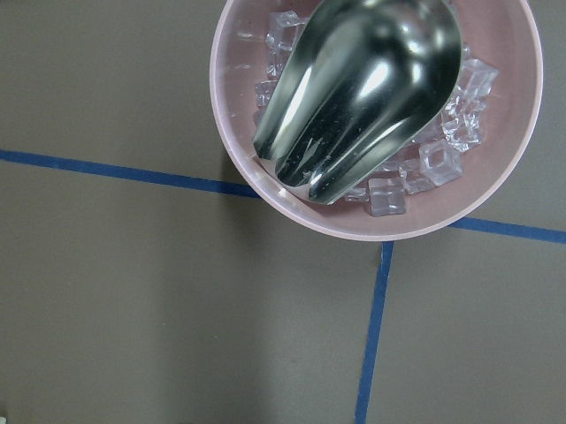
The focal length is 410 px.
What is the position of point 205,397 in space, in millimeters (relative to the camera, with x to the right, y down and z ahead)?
(-69, 164, 357)

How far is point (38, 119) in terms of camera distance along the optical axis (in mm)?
352

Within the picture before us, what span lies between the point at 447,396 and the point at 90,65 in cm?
41.7

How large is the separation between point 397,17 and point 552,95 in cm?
17.4

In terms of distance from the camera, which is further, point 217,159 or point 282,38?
point 217,159

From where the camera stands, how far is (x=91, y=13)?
0.347 meters

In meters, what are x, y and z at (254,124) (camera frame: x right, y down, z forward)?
(-0.022, -0.064, 0.304)

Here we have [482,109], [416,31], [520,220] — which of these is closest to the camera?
[416,31]

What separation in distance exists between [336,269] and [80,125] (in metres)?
0.252

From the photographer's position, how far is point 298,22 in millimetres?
298

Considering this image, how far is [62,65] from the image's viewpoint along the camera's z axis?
1.145 feet

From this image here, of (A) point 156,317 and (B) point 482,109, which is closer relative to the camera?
(B) point 482,109

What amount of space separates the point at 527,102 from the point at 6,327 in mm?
445

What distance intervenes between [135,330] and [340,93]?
0.262 metres

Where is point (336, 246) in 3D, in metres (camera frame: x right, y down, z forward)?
(0.045, 0.031, 0.348)

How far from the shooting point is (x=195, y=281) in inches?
13.91

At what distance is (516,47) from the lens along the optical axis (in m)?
0.263

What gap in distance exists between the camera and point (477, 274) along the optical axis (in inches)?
13.58

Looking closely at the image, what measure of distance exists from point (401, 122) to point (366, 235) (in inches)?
3.04

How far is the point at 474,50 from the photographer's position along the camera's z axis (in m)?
0.292

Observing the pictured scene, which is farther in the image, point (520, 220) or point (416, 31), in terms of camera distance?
point (520, 220)

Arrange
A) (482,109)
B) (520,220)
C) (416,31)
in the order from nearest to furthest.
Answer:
1. (416,31)
2. (482,109)
3. (520,220)

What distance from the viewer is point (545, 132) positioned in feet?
1.112
